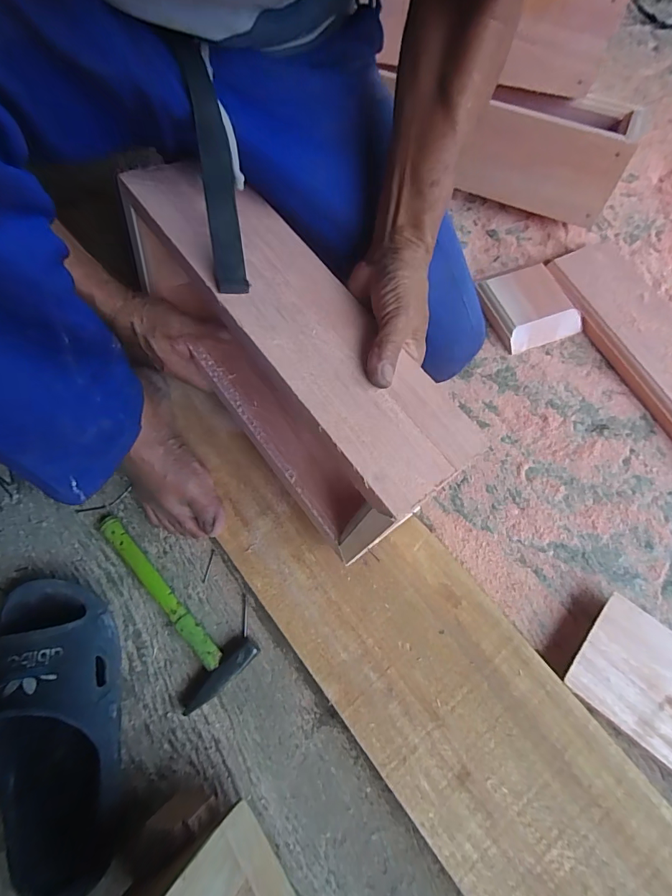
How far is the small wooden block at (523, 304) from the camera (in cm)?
58.8
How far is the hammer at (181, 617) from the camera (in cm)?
46.9
